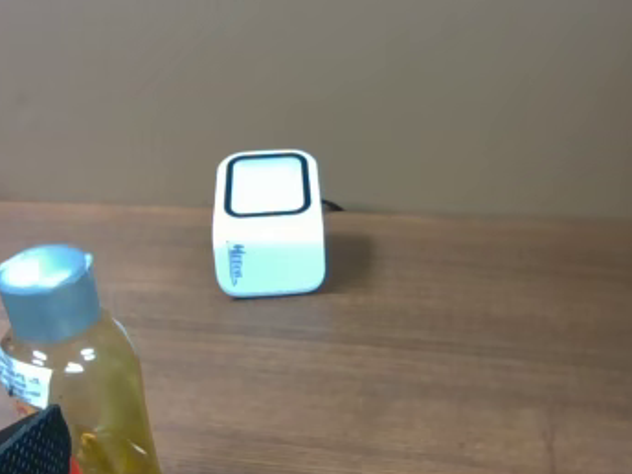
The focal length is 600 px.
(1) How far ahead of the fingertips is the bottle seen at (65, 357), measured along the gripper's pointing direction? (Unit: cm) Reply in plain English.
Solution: The forward offset of the bottle seen at (65, 357) from the gripper's fingertips along the tool axis is 9.6cm.
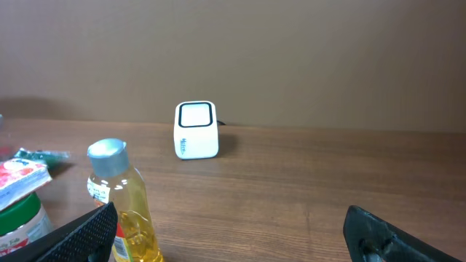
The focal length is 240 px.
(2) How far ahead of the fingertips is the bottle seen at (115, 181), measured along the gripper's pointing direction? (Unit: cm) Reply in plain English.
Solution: The forward offset of the bottle seen at (115, 181) from the gripper's fingertips along the tool axis is 9.7cm.
